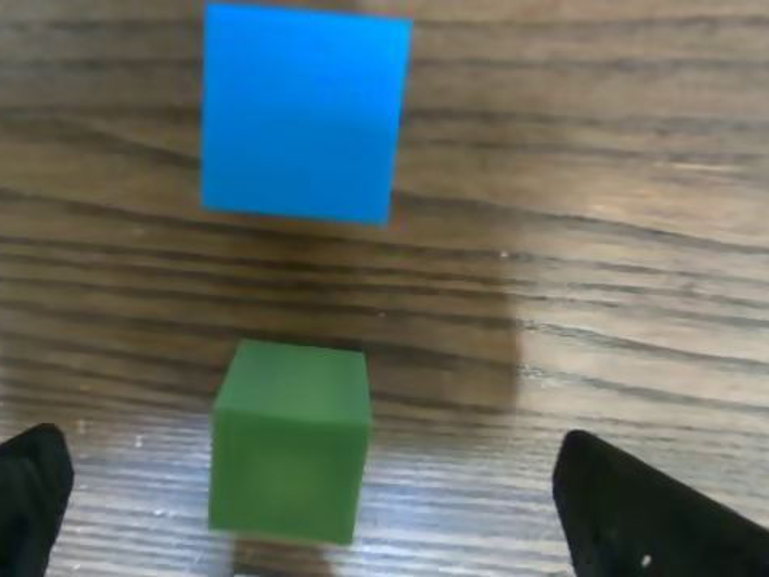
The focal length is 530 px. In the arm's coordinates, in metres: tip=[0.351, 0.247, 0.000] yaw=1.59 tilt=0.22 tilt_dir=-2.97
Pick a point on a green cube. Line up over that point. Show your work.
Green cube: pixel (290, 441)
Spot straight below the gripper: (309, 455)
Error right in the image ≈ -0.003 m
Error up in the image ≈ 0.008 m
Image right, in the arm's axes = (cos(yaw), sin(yaw)) = (cos(1.59), sin(1.59)) = (-0.019, 1.000)
Image up, in the arm's axes = (-sin(yaw), cos(yaw)) = (-1.000, -0.019)
Move = error right * image right + error up * image up = -0.003 * (-0.019, 1.000) + 0.008 * (-1.000, -0.019) = (-0.008, -0.003) m
Goal = tip + move = (0.351, 0.247) + (-0.008, -0.003) = (0.343, 0.244) m
Distance to move = sqrt((-0.008)^2 + (-0.003)^2) = 0.009 m
Lined up before moving (within 0.02 m)? 0.009 < 0.02, so yes
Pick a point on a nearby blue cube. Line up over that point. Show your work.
Nearby blue cube: pixel (303, 111)
Spot straight below the gripper: (309, 455)
Error right in the image ≈ -0.002 m
Error up in the image ≈ 0.061 m
Image right, in the arm's axes = (cos(yaw), sin(yaw)) = (cos(1.59), sin(1.59)) = (-0.019, 1.000)
Image up, in the arm's axes = (-sin(yaw), cos(yaw)) = (-1.000, -0.019)
Move = error right * image right + error up * image up = -0.002 * (-0.019, 1.000) + 0.061 * (-1.000, -0.019) = (-0.061, -0.003) m
Goal = tip + move = (0.351, 0.247) + (-0.061, -0.003) = (0.290, 0.244) m
Distance to move = sqrt((-0.061)^2 + (-0.003)^2) = 0.061 m
Lined up before moving (within 0.02 m)? 0.061 >= 0.02, so no
